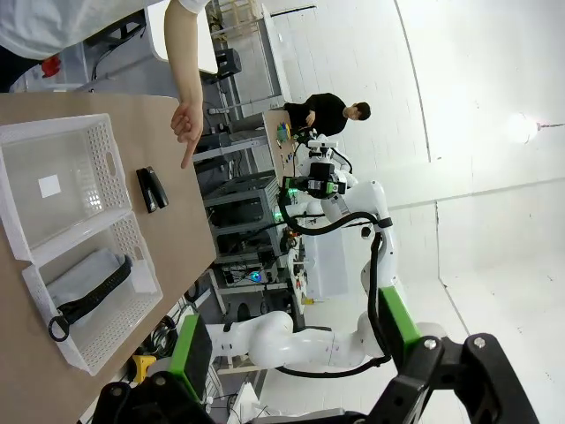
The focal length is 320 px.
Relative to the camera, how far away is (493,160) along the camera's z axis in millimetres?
3078

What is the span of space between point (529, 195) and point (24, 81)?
15.474ft

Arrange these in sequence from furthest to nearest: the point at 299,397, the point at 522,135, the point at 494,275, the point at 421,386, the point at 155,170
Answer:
1. the point at 494,275
2. the point at 299,397
3. the point at 522,135
4. the point at 155,170
5. the point at 421,386

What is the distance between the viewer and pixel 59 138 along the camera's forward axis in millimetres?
540

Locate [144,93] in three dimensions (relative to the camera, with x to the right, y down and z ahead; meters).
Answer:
(-0.973, -0.925, 2.095)

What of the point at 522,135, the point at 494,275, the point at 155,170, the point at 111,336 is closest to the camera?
the point at 111,336

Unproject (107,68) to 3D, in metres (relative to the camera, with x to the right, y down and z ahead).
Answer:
(-1.067, -0.948, 1.667)

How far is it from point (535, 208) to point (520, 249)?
57.4cm

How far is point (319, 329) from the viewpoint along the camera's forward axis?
94.1 cm

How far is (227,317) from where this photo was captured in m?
2.67

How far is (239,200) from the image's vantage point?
2559 mm

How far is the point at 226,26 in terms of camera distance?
11.130ft

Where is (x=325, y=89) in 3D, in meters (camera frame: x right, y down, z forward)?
(0.539, -1.433, 3.330)

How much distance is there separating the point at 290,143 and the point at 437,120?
5.805ft

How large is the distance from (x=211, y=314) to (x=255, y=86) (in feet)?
8.53

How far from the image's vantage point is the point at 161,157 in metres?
0.88

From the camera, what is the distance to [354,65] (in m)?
3.17

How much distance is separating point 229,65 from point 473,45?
8.928 feet

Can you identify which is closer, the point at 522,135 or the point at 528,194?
the point at 522,135

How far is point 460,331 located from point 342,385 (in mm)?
1307

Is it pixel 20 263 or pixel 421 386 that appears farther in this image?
pixel 20 263

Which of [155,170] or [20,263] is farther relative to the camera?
[155,170]

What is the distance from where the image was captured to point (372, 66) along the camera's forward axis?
3129mm
